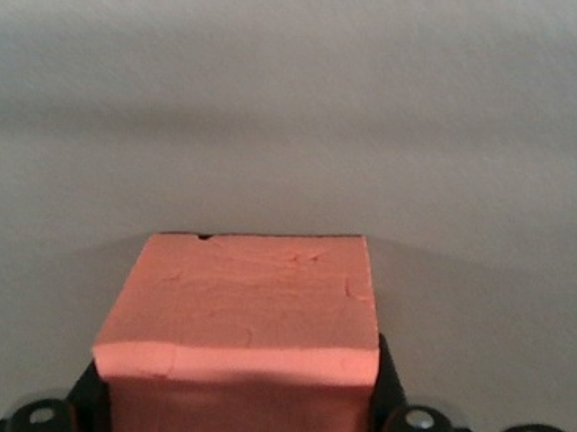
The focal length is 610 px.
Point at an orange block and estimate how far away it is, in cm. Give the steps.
Location: (238, 344)
Opposite edges: (106, 379), (374, 379)
Apparent size = 374 - 106 = 268 px
Physical size ~ 5.7 cm
Distance from the camera = focal length * physical size / apparent size = 610 * 5.7 / 268 = 13.0 cm
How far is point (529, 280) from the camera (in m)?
0.173
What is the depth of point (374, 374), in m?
0.128
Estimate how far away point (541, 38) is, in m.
0.156
